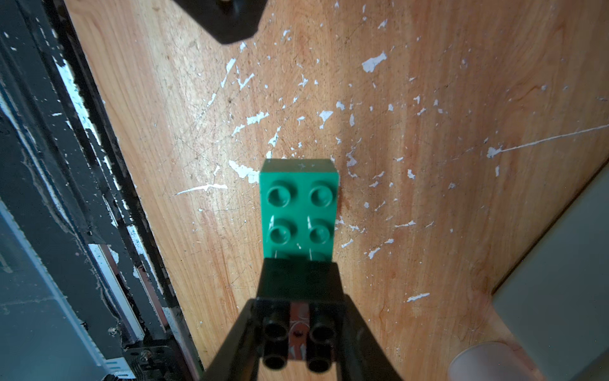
The distance from the camera to the dark green brick at pixel (298, 204) is 9.4 cm.
The distance from the camera to the black brick at pixel (300, 283) comes out to 8.6 cm.
Measured from the camera, the closer of pixel (80, 351) and pixel (221, 100) is pixel (221, 100).
Pixel (457, 51) sits 17.5 cm from the camera.
From the lens, pixel (404, 171) is about 21.1 cm away.
The estimated depth of pixel (341, 259) from the camera is 24.7 cm.
